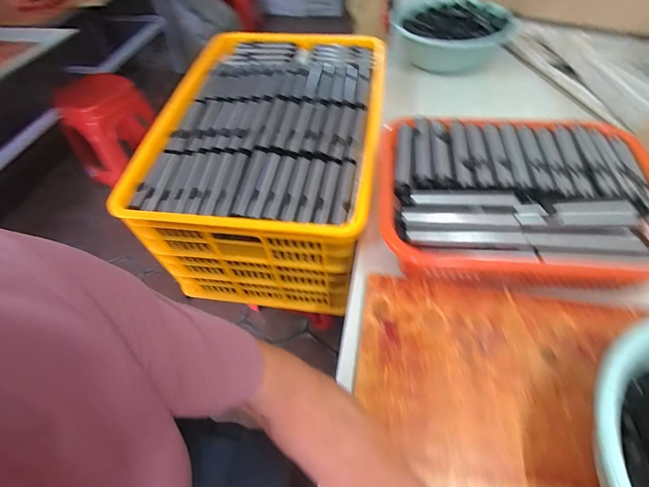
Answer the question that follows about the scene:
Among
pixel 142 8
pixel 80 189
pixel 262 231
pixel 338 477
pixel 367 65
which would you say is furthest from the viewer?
pixel 142 8

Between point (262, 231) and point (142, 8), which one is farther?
point (142, 8)

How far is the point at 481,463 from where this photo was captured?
349 millimetres

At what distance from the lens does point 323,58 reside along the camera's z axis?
793 mm

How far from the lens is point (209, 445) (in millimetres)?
454

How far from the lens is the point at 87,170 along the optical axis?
1515mm

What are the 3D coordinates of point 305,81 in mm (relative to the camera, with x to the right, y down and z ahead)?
(-42, -359, 760)

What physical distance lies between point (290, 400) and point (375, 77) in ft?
2.18

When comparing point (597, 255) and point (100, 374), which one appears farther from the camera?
point (597, 255)

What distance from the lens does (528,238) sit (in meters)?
0.42

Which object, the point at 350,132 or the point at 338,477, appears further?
the point at 350,132

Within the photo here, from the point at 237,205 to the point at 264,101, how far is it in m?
0.27

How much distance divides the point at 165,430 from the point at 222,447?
202 mm

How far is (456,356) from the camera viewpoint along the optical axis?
415 mm

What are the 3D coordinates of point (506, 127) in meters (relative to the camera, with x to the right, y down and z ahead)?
(0.290, -0.185, 0.546)

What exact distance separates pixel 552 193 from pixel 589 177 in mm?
63

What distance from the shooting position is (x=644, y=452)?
299 millimetres

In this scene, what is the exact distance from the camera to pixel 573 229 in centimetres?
43.2

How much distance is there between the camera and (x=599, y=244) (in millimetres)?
429

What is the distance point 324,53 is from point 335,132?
0.30 meters

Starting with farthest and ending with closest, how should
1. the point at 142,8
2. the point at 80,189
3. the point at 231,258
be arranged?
the point at 142,8
the point at 80,189
the point at 231,258

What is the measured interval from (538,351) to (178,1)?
95.55 inches

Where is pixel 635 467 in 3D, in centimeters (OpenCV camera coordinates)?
(26.3, 19.0, 29.0)
